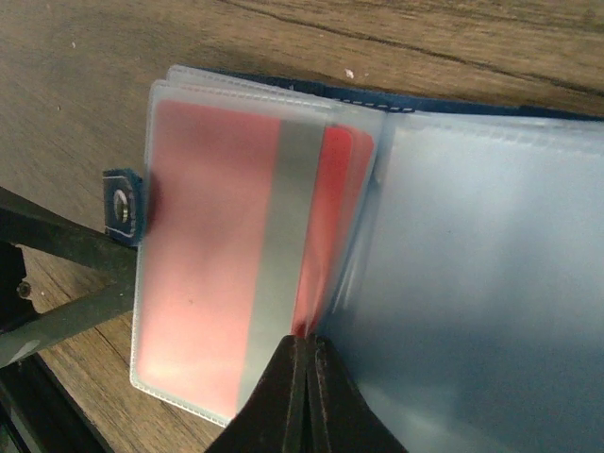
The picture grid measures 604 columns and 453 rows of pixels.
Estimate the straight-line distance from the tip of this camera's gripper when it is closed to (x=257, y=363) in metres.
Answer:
0.014

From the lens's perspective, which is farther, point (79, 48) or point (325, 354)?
point (79, 48)

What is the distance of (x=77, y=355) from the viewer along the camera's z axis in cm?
16.9

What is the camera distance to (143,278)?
0.110 metres

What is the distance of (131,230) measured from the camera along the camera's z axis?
0.339 feet

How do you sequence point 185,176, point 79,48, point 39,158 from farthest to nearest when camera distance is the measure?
1. point 39,158
2. point 79,48
3. point 185,176

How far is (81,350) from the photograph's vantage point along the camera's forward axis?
0.549 feet

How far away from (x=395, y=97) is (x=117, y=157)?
11.3cm

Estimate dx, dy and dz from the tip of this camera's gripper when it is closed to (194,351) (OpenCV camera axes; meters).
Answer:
(-0.032, 0.002, 0.011)

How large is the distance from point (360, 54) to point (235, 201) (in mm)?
48

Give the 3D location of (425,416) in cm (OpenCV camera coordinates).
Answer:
(2.8, 4.3, 8.2)

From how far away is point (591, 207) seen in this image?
6.5 cm

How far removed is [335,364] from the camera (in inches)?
2.98

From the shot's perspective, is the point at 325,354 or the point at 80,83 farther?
the point at 80,83

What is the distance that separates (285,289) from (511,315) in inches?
1.96

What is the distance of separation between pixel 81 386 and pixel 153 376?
8.2 centimetres

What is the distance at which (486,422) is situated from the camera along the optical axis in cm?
7.7

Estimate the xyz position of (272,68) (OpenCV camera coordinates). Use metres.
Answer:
(-0.008, -0.045, 0.105)

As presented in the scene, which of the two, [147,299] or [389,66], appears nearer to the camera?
[389,66]

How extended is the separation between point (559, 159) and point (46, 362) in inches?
8.92

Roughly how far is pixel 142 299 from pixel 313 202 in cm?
6.4

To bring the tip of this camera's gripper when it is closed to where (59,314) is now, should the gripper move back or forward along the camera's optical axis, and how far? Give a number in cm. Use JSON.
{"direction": "forward", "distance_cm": 2.6}

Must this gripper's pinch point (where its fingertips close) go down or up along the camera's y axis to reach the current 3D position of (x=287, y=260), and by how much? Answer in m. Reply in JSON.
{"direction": "up", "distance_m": 0.026}

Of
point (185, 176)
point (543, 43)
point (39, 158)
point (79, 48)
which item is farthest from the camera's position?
point (39, 158)

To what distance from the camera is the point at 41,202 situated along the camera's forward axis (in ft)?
0.598

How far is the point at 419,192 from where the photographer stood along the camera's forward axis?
78mm

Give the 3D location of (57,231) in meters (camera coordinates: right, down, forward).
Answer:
(-0.076, 0.002, 0.114)
